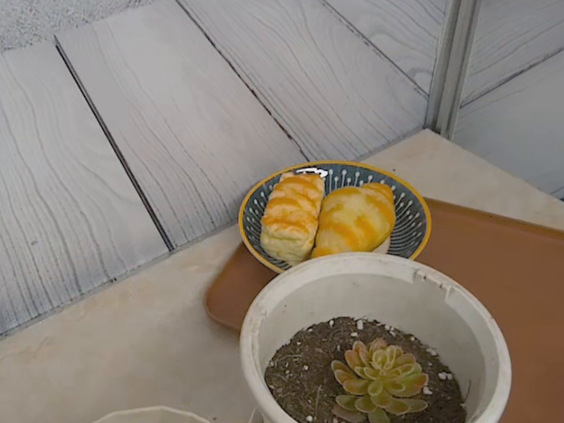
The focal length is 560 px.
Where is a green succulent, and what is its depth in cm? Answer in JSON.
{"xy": [385, 378], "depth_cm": 37.3}
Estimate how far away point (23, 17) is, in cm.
47.8
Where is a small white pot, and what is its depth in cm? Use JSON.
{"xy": [379, 288], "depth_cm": 42.2}
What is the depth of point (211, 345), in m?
0.556
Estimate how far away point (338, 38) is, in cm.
65.6
